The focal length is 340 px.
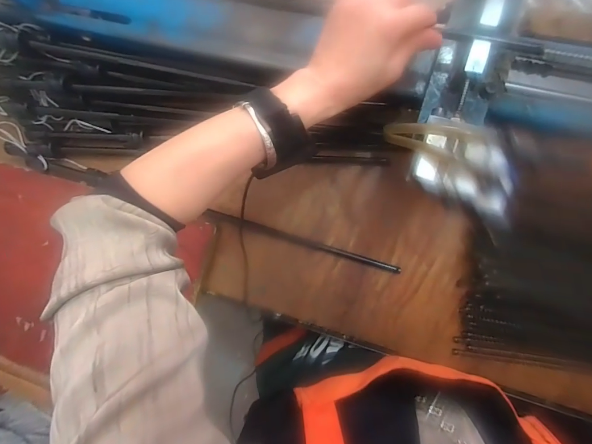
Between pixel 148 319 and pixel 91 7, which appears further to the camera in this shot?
pixel 91 7

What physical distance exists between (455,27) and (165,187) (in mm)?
314

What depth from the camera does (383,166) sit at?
0.447m

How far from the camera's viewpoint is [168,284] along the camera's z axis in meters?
0.225

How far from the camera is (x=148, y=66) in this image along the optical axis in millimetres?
452

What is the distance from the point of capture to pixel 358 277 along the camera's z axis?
44.6 centimetres

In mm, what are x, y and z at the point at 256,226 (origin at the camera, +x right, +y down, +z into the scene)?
(-55, 6, 474)

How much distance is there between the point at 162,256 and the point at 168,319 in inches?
1.84

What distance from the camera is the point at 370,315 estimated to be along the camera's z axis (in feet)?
1.466

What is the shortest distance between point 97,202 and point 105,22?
0.338 meters

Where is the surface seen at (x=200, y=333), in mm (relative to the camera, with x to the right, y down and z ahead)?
(-65, 75, 230)

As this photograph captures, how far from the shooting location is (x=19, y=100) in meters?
0.488

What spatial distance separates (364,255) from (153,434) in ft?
1.072

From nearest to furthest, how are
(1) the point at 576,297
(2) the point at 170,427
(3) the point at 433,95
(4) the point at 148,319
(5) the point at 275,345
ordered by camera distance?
(2) the point at 170,427
(4) the point at 148,319
(3) the point at 433,95
(1) the point at 576,297
(5) the point at 275,345

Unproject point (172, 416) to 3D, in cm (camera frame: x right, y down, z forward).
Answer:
(-6.7, 10.5, 18.5)

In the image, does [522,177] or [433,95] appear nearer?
[433,95]

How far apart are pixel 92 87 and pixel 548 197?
612mm

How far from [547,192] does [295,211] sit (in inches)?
12.62

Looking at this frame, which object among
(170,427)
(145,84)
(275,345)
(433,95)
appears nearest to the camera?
(170,427)

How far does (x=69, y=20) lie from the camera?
0.437 meters

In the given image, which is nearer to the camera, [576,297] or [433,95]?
[433,95]

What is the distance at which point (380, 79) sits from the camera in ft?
0.969

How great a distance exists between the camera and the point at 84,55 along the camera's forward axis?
453 mm
